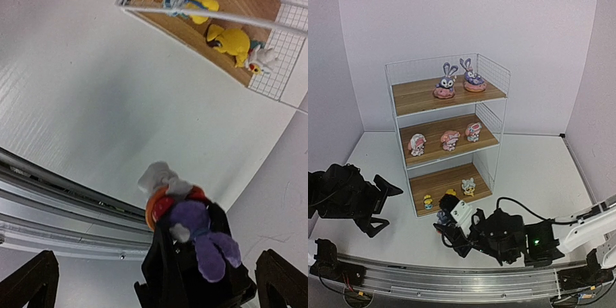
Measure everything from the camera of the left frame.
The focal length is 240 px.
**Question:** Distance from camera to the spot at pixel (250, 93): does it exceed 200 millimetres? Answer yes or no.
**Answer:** Yes.

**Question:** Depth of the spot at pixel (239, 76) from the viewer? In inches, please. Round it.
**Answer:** Estimated at 14 inches.

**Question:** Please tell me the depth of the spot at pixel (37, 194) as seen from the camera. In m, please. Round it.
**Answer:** 0.23 metres.

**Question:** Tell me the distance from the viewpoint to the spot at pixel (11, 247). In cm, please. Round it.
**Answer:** 24 centimetres or so.

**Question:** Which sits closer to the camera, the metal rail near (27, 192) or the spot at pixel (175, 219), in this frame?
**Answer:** Closer: the spot at pixel (175, 219)

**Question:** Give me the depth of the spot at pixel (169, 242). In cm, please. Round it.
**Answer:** 16 centimetres from the camera.

